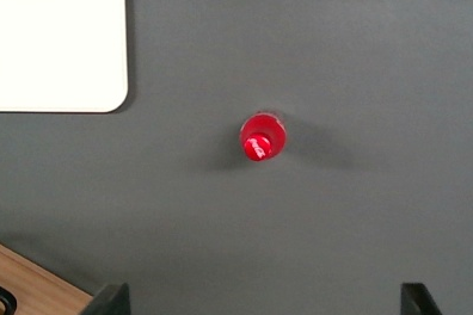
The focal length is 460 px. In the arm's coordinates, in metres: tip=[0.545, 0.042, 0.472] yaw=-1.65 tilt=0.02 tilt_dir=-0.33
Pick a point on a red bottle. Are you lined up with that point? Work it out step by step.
Red bottle: pixel (262, 137)
Where the gripper would land: (281, 148)
Error right in the picture ≈ -0.017 m
Error up in the picture ≈ 0.018 m
Picture right, in the arm's axes = (cos(yaw), sin(yaw)) = (cos(-1.65), sin(-1.65)) = (-0.079, -0.997)
Picture up, in the arm's axes = (-sin(yaw), cos(yaw)) = (0.997, -0.079)
Move = error right × picture right + error up × picture up = -0.017 × (-0.079, -0.997) + 0.018 × (0.997, -0.079) = (0.019, 0.016) m
New position = tip + move = (0.545, 0.042) + (0.019, 0.016) = (0.564, 0.058) m
Distance to move = √(0.019² + 0.016²) = 0.025 m
Lined up (within 0.02 m)? 0.025 ≥ 0.02, so no
